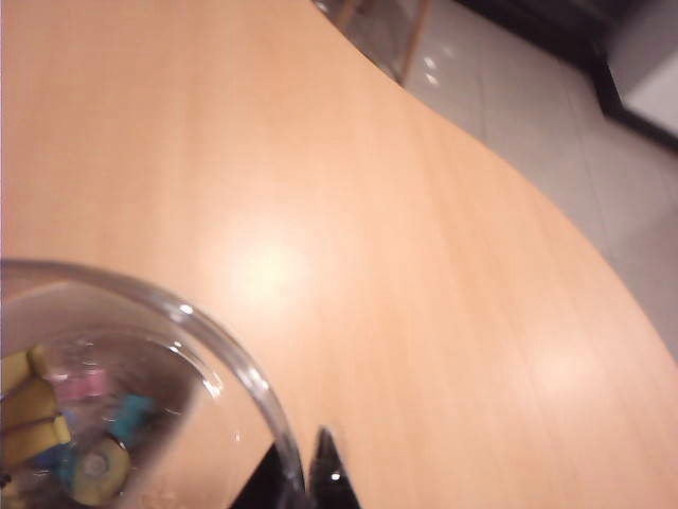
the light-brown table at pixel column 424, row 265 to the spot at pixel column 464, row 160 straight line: 19 centimetres
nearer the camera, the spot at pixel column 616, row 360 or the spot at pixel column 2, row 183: The spot at pixel column 2, row 183
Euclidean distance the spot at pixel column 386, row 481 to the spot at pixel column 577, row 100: 318 centimetres
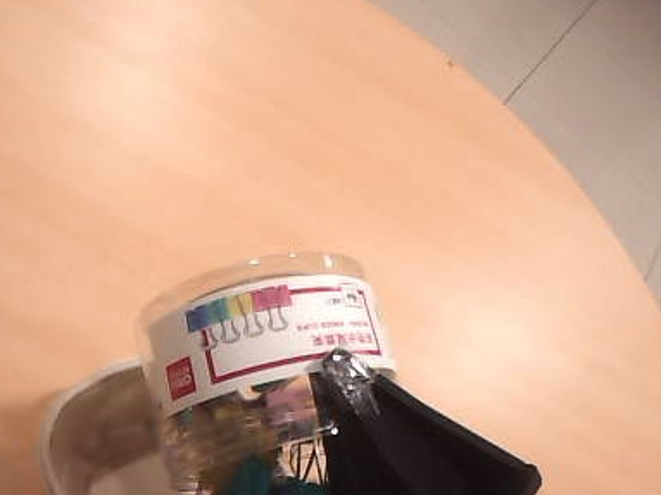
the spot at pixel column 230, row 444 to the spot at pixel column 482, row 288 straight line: 39 centimetres
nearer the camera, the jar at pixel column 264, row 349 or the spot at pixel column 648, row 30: The jar at pixel column 264, row 349
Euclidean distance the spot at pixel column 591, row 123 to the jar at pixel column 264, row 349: 220 centimetres
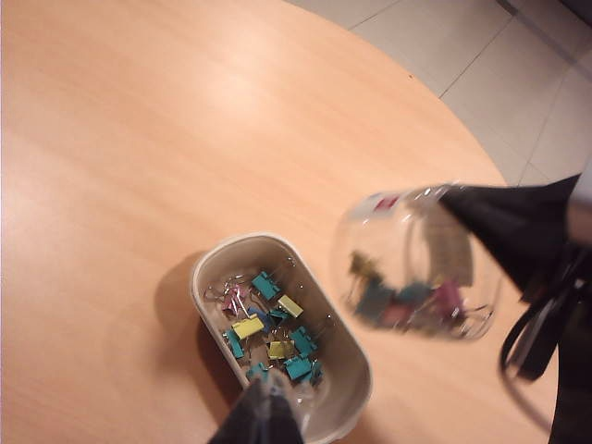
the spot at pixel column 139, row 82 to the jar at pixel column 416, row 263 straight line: 40 centimetres
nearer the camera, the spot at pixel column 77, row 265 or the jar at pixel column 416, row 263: The jar at pixel column 416, row 263
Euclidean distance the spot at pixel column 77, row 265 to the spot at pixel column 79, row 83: 22 centimetres
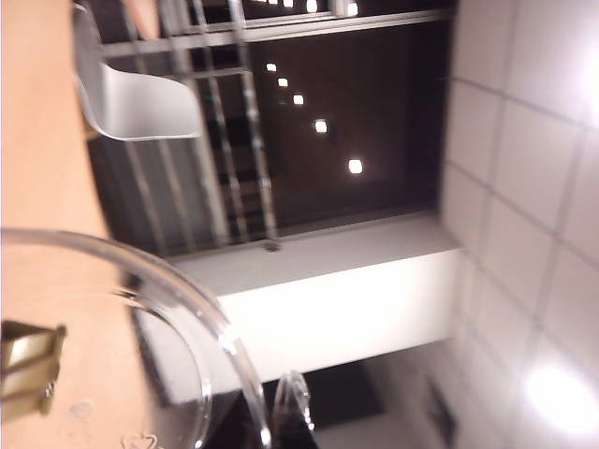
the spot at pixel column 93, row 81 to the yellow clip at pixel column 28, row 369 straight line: 185 centimetres
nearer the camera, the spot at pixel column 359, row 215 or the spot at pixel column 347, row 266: The spot at pixel column 347, row 266
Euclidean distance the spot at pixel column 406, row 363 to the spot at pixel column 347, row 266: 177 centimetres
